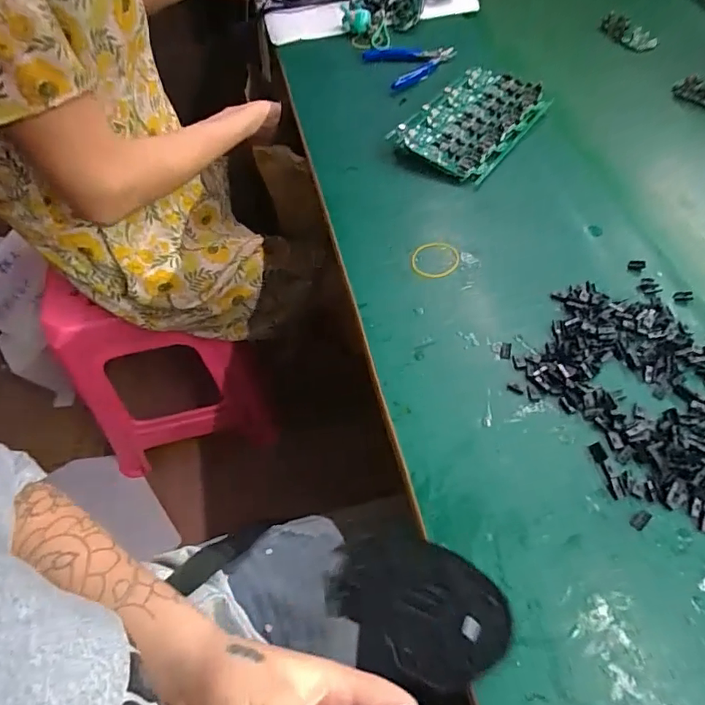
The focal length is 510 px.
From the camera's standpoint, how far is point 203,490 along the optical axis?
1.19 meters

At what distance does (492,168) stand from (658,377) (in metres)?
0.29

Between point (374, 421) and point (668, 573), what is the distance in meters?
0.85

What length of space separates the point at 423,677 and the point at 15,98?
0.58m

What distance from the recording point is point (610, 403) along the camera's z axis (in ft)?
1.29

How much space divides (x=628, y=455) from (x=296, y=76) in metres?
0.71

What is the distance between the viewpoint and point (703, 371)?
40.7 centimetres

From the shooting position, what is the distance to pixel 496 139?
0.58m

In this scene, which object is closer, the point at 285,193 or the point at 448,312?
the point at 448,312

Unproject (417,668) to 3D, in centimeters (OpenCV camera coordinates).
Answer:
(3.9, 19.2, 30.6)

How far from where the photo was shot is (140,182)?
0.54 m

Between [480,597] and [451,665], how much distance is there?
0.04 metres

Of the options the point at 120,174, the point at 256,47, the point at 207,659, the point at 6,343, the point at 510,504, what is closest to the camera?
the point at 207,659

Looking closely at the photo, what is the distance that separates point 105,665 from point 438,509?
224 millimetres

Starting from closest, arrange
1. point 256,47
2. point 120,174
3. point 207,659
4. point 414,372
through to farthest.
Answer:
point 207,659, point 414,372, point 120,174, point 256,47

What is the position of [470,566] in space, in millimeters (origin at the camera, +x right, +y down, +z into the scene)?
(76, 139, 328)

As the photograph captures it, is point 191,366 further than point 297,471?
Yes

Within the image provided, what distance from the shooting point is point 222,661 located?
265mm

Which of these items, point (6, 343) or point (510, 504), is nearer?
point (510, 504)

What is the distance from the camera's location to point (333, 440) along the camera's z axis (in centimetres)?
118.2

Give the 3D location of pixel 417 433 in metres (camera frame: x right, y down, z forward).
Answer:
(0.052, 0.064, 0.399)

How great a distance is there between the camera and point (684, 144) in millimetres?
664

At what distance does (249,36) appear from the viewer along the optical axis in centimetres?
87.1
